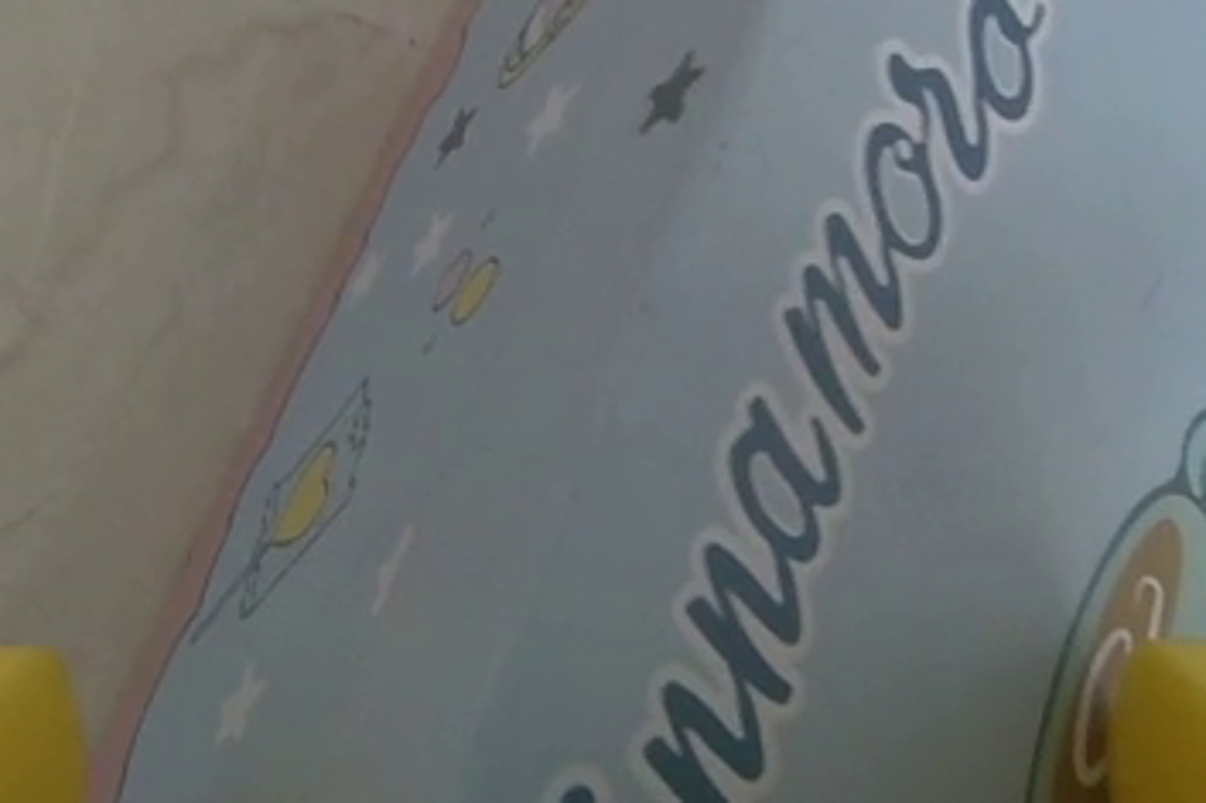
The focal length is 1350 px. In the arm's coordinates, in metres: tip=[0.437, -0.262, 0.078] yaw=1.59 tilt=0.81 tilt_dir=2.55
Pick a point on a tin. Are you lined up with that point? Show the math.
Tin: pixel (978, 380)
Spot straight below the gripper: (593, 720)
Gap right in the picture ≈ 0.018 m
Gap up in the picture ≈ 0.023 m
Picture right, in the arm's axes = (cos(yaw), sin(yaw)) = (cos(1.59), sin(1.59)) = (-0.019, 1.000)
Picture up, in the arm's axes = (-sin(yaw), cos(yaw)) = (-1.000, -0.019)
Move = gap right × picture right + gap up × picture up = 0.018 × (-0.019, 1.000) + 0.023 × (-1.000, -0.019) = (-0.023, 0.018) m
Target = tip + move = (0.437, -0.262) + (-0.023, 0.018) = (0.414, -0.244) m
Length of the move = √((-0.023)² + 0.018²) = 0.029 m
Lined up (within 0.02 m)? 0.029 ≥ 0.02, so no
